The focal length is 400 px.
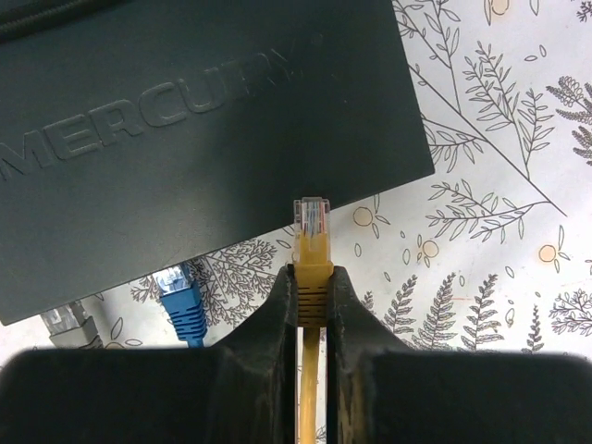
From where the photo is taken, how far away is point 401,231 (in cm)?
16.8

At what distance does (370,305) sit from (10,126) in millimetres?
146

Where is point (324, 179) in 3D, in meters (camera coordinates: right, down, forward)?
(0.010, -0.014, 0.135)

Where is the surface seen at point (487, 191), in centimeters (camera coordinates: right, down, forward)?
(8.2, -1.3, 16.6)

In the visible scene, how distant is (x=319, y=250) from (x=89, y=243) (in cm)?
7.7

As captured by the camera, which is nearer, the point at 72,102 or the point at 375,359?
the point at 375,359

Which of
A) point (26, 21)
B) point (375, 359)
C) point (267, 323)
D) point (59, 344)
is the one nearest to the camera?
point (375, 359)

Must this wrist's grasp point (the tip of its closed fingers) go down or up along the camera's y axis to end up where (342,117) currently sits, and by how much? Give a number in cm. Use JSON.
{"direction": "up", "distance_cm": 5.4}

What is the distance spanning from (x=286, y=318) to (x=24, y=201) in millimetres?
97

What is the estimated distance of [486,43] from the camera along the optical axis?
0.152 meters

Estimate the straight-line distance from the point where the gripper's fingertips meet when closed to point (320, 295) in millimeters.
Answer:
38

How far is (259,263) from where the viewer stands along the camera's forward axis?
0.550ft

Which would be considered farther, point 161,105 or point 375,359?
point 161,105

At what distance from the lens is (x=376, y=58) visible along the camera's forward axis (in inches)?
5.00

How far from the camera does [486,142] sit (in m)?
0.161

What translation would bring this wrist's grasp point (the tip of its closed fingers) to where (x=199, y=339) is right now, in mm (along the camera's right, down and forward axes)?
(-44, 26, 10)

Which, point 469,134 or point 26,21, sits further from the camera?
point 469,134

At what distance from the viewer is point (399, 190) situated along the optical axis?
164mm

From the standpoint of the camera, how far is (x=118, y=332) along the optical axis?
17.1 cm

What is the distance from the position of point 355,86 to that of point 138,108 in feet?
0.226

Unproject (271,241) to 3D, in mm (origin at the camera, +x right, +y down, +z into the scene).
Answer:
(-10, 8, 166)

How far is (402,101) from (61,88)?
0.107 m

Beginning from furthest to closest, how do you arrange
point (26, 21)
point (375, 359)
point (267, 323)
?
1. point (26, 21)
2. point (267, 323)
3. point (375, 359)

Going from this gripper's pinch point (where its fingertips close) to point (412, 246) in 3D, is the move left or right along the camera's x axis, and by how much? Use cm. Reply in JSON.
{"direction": "right", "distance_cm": 4.4}

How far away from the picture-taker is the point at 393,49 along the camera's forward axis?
0.127 meters

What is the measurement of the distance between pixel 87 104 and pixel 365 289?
0.125m

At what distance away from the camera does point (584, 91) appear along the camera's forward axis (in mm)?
159
